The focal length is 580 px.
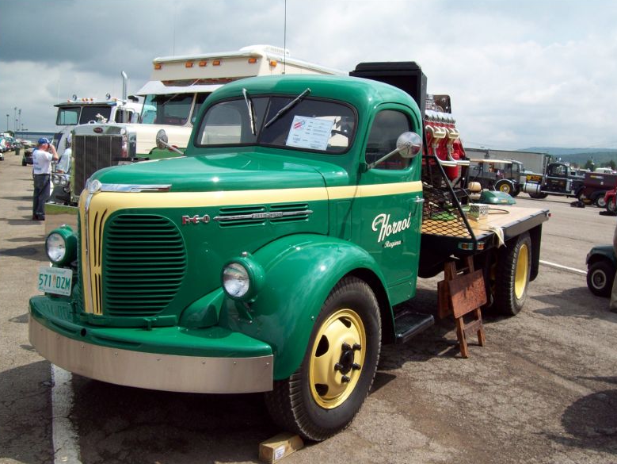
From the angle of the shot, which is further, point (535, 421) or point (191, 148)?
point (191, 148)

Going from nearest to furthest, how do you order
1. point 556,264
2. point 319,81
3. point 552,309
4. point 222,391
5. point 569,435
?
1. point 222,391
2. point 569,435
3. point 319,81
4. point 552,309
5. point 556,264

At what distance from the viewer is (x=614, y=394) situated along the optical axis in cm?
233

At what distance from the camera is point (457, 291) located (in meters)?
5.06

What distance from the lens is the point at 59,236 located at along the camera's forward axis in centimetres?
395

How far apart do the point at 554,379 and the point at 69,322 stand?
3.46m

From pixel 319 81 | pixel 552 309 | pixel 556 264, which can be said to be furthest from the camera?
pixel 556 264

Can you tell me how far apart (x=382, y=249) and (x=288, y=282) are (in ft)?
4.61

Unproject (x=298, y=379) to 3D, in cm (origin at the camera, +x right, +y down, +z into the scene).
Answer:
(-5, 81, 318)

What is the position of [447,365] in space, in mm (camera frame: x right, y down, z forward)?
(1172, 1125, 4894)

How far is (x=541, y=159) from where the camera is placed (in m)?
39.2

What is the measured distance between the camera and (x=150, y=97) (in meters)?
10.7

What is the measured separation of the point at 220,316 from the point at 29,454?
4.17ft

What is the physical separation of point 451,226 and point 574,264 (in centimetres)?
570

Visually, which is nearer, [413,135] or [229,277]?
[229,277]

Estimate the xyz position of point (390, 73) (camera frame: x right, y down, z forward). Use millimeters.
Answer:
(888, -1708, 6255)

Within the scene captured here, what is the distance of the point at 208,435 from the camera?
344 cm

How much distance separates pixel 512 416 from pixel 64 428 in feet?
9.31

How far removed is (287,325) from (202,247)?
667mm

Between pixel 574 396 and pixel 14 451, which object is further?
pixel 574 396

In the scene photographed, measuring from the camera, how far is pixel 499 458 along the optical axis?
10.6 ft

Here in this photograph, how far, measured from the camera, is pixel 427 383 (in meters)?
4.46

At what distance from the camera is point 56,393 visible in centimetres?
399
